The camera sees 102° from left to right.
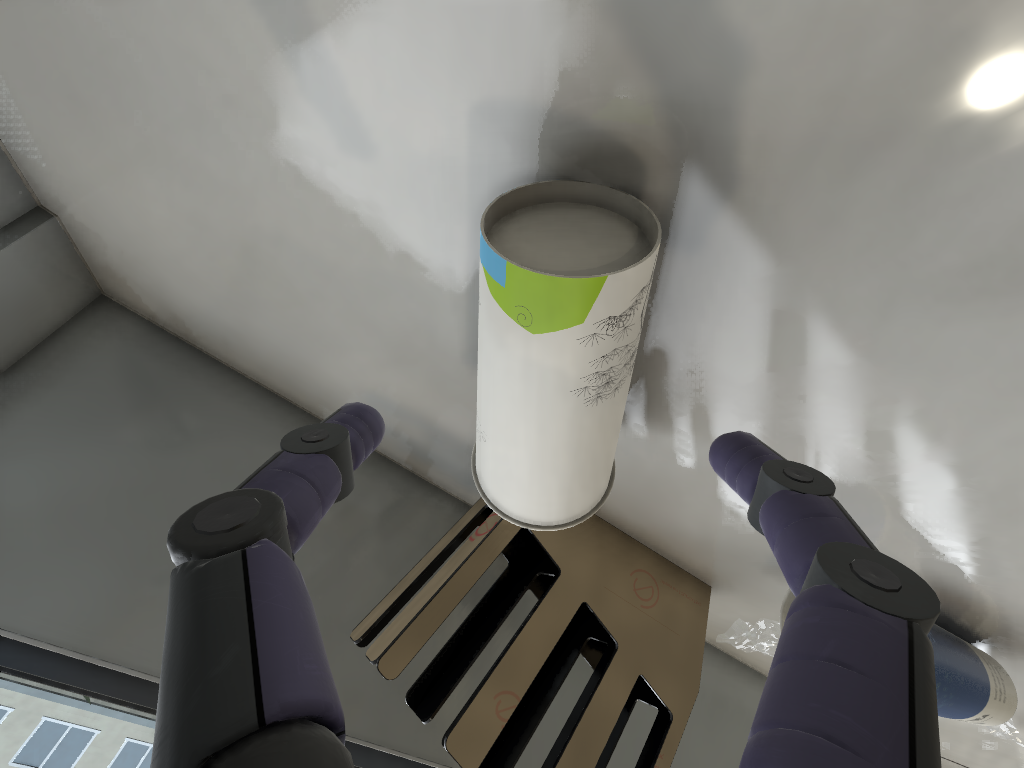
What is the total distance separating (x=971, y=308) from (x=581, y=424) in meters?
0.14

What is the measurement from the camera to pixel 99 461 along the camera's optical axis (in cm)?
43.1

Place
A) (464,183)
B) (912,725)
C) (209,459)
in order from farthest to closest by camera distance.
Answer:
(209,459) → (464,183) → (912,725)

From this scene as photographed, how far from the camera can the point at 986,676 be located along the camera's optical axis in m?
0.32

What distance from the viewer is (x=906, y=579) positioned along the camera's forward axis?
0.07 m

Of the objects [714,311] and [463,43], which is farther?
[714,311]

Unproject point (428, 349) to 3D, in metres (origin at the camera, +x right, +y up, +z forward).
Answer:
(-0.060, 0.025, 0.297)

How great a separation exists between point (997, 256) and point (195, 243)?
41.9 centimetres

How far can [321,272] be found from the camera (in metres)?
0.27

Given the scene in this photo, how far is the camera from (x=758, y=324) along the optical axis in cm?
17.5

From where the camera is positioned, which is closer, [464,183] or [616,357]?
[616,357]

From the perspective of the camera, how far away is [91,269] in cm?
42.1

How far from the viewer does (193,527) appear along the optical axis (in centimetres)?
7.7

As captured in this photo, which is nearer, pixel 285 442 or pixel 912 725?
pixel 912 725

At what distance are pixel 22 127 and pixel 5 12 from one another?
0.341 ft

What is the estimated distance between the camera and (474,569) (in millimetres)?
368

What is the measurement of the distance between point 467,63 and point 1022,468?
288 millimetres

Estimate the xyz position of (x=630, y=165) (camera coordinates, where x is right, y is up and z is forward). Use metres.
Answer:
(0.041, 0.076, 0.142)

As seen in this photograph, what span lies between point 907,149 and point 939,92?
0.54 inches

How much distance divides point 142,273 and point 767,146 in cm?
49.1

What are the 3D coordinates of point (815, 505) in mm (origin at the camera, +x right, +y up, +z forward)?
(69, -27, 93)

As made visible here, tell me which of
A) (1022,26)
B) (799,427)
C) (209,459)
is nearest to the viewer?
(1022,26)

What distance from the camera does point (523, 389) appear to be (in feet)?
0.52
